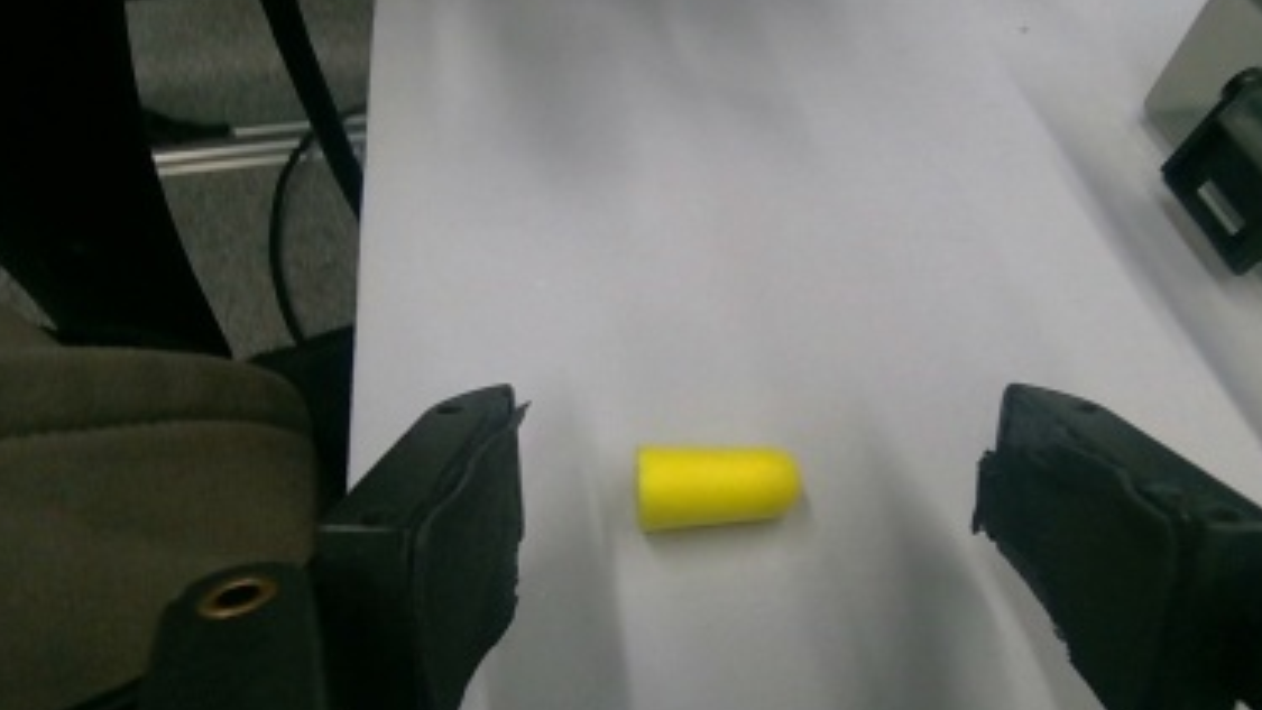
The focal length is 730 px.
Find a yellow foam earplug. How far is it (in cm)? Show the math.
Pixel: (705, 486)
Edge pixels: (637, 489), (799, 489)
Size in pixels = 799 - 637 = 162 px
Real size ≈ 2.4 cm
Distance = focal length * real size / size in pixels = 730 * 2.4 / 162 = 10.8 cm
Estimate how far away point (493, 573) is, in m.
0.081
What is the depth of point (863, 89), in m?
0.169
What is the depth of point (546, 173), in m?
0.152
